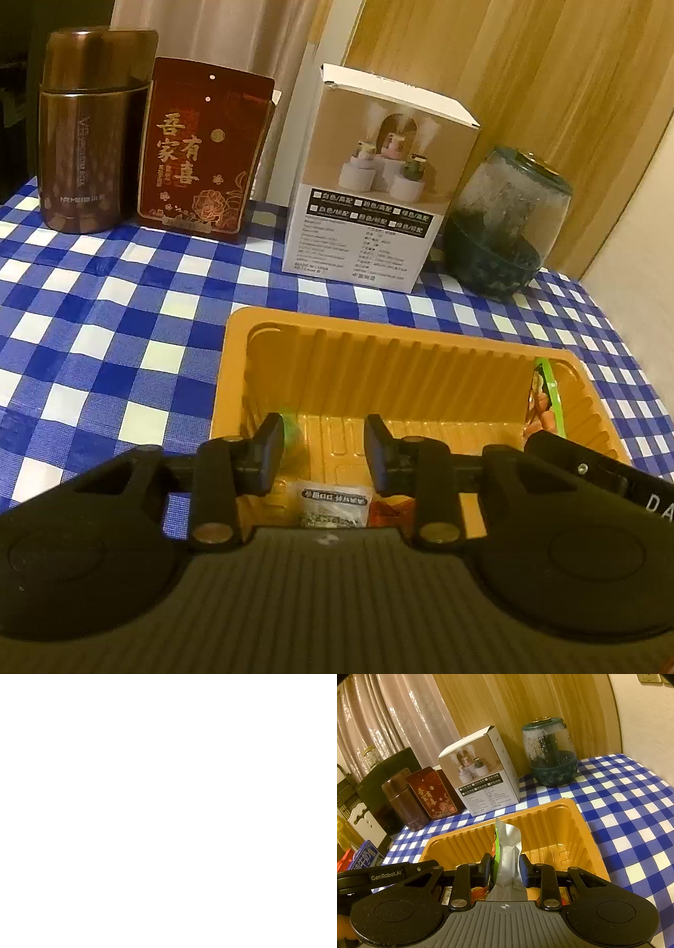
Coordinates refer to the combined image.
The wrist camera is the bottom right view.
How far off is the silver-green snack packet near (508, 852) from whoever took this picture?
0.134 metres
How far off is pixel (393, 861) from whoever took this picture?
0.381 metres
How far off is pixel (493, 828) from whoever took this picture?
0.250 metres
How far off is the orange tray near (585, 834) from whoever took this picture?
0.162 metres
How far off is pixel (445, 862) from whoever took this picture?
0.287 metres
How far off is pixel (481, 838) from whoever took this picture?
0.262 metres
